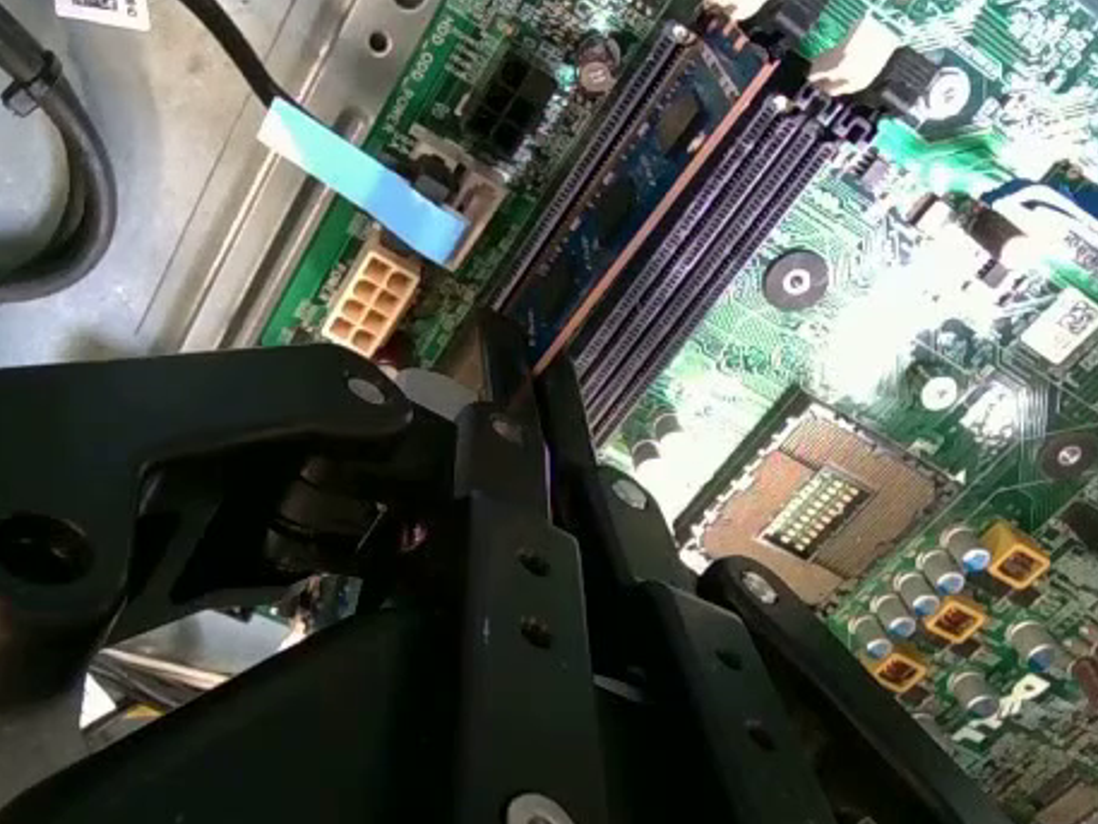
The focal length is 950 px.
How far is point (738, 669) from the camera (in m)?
0.090
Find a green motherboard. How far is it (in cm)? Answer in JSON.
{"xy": [962, 421], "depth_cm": 19.2}
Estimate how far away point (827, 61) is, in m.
0.141
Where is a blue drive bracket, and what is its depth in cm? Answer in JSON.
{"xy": [428, 229], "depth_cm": 14.8}
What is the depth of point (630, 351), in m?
0.176
